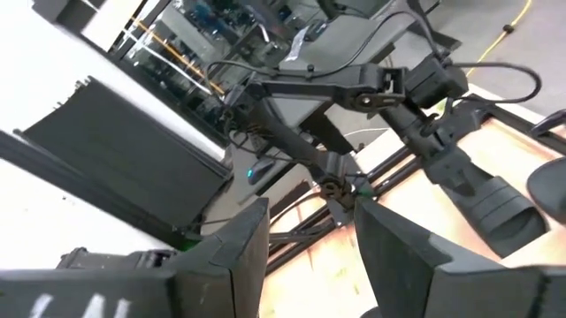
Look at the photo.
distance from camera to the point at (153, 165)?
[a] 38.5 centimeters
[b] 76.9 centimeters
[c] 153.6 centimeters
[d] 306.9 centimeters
d
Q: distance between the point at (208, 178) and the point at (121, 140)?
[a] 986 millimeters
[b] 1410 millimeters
a
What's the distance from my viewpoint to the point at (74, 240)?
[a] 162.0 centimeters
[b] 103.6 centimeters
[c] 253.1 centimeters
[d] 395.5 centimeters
c
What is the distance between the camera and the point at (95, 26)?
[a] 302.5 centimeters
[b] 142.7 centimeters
a
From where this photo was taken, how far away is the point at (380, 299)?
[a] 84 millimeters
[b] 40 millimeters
a
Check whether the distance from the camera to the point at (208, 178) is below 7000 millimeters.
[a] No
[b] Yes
b
